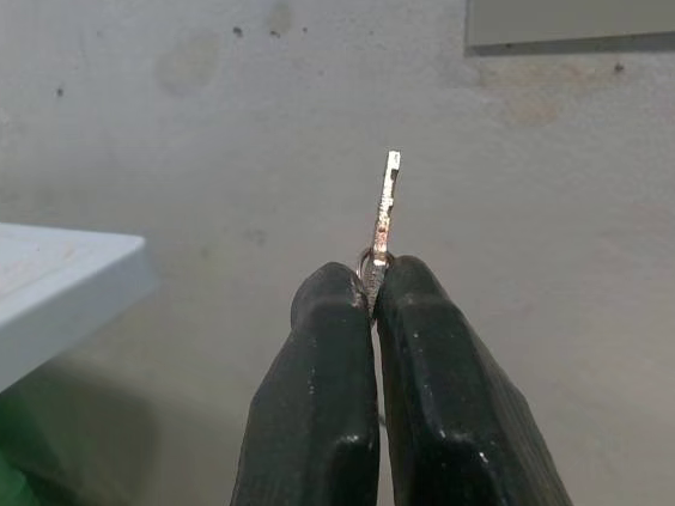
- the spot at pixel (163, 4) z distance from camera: 45.9 centimeters
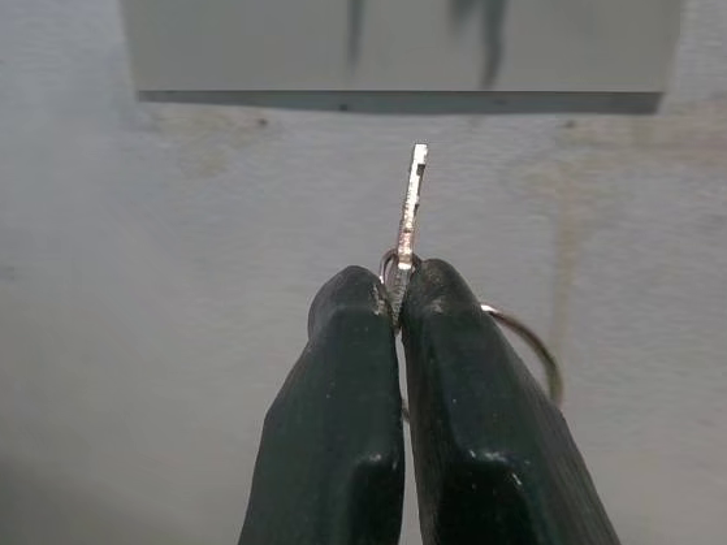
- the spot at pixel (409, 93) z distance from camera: 29.5 centimeters
